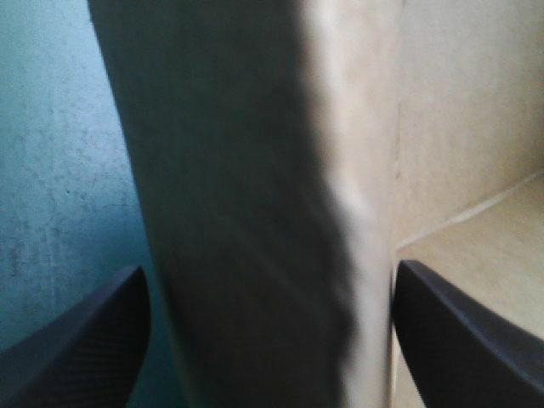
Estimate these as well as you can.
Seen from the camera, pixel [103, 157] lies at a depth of three hundred two millimetres.
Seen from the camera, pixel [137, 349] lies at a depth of one hundred nine millimetres.
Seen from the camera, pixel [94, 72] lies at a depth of three hundred nineteen millimetres.
